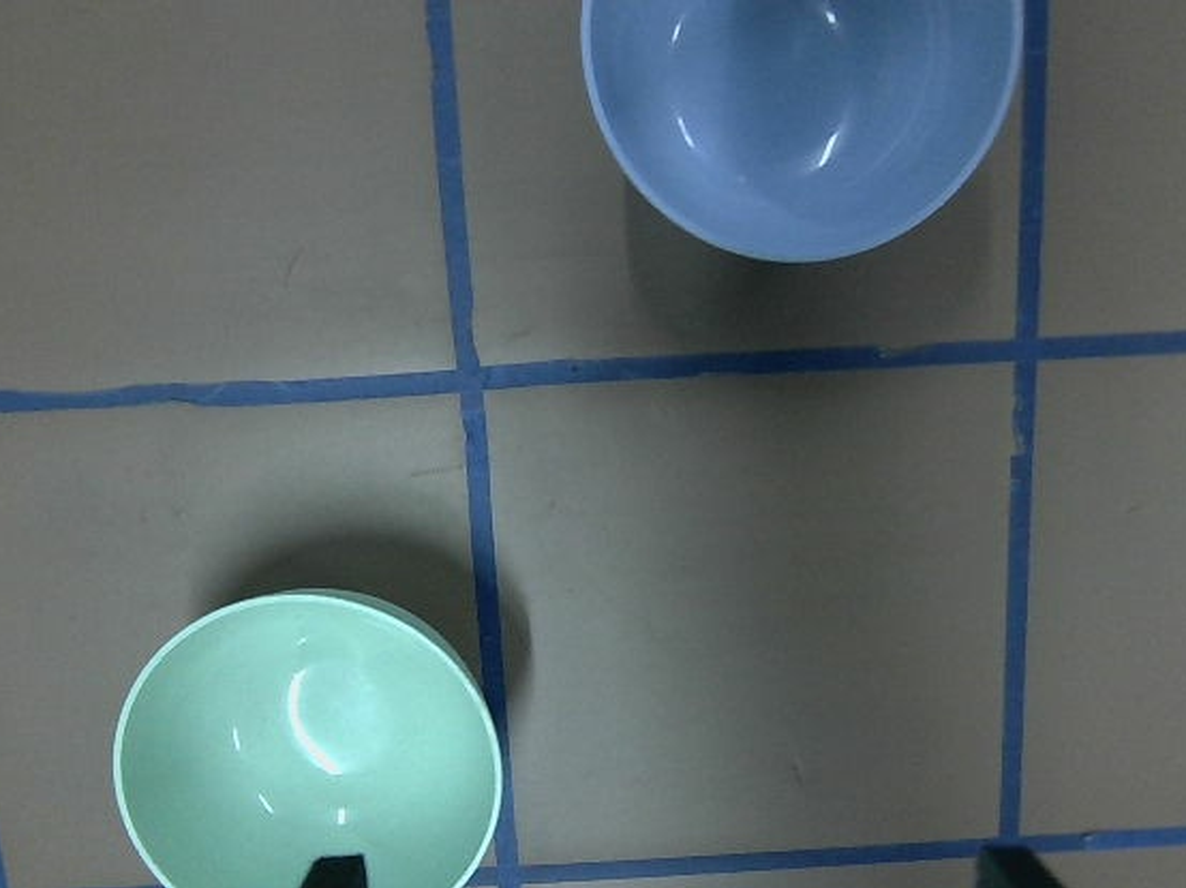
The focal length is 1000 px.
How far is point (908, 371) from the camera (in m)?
0.44
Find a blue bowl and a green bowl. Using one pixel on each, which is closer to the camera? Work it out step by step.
Blue bowl: at (799, 129), depth ≈ 40.3 cm
Green bowl: at (305, 726), depth ≈ 45.8 cm
Compare the depths: 40.3 < 45.8
Answer: blue bowl
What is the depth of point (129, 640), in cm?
46.1
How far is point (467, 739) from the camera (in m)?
0.43
